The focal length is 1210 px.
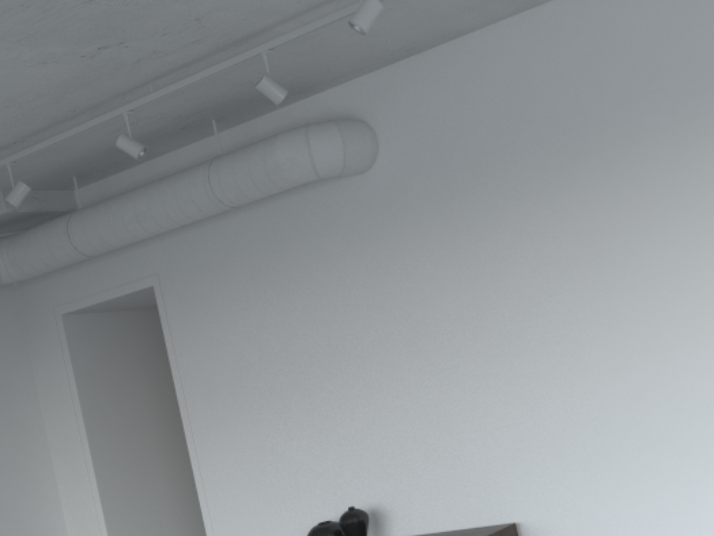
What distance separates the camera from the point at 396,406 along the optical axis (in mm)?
6885

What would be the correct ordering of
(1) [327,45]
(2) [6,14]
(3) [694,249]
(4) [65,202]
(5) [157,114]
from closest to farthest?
(2) [6,14] → (3) [694,249] → (1) [327,45] → (5) [157,114] → (4) [65,202]

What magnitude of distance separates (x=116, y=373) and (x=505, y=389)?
11.4 feet

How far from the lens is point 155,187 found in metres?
7.36

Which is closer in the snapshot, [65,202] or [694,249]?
[694,249]

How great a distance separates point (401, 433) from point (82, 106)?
2.47 meters

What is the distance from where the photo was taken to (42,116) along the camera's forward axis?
6.41 meters

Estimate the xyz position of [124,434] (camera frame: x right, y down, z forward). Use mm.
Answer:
(-1656, 1196, 8773)

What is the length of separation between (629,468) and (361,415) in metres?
1.71

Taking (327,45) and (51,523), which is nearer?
(327,45)

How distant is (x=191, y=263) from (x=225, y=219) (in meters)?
0.41

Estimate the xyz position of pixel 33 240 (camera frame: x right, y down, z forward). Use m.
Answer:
(-2.08, -0.17, 8.03)

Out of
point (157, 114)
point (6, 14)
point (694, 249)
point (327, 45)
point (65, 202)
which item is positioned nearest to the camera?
point (6, 14)

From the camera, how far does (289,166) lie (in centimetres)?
673

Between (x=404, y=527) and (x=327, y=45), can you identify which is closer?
(x=327, y=45)

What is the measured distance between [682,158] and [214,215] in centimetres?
311

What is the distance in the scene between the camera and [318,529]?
6.92m

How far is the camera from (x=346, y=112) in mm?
6982

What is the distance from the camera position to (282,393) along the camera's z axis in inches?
291

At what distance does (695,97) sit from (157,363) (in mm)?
4901

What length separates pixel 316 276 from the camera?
23.6 feet

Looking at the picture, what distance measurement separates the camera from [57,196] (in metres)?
8.31

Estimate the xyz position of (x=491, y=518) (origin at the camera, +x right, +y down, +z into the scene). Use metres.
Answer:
(0.74, 1.38, 6.53)
